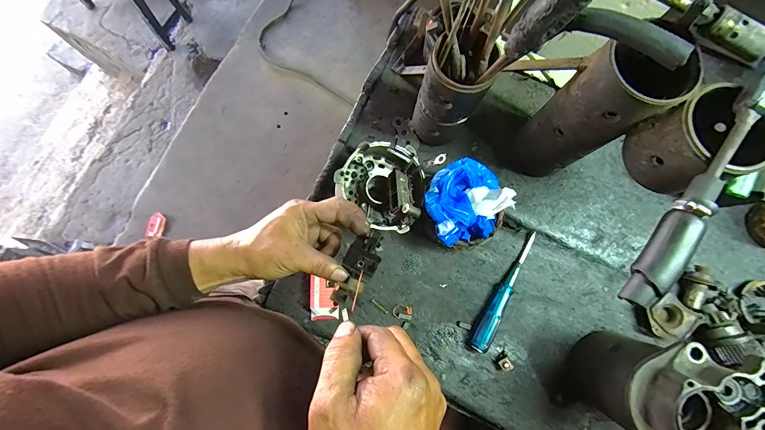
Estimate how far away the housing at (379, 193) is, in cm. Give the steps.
Opposite edges: (334, 187), (424, 187)
Physical span across the line of sight: about 13.0 cm
Span in pixels = 424 - 334 = 90 px
Focal length: about 330 px
Depth = focal length * physical span / span in pixels = 330 * 13.0 / 90 = 47.7 cm
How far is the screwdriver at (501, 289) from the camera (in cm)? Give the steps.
Opposite edges: (531, 231), (479, 352)
Physical span across the line of sight: about 20.0 cm
Span in pixels = sqrt((531 - 479)^2 + (352 - 231)^2) = 132 px
Depth = focal length * physical span / span in pixels = 330 * 20.0 / 132 = 50.0 cm
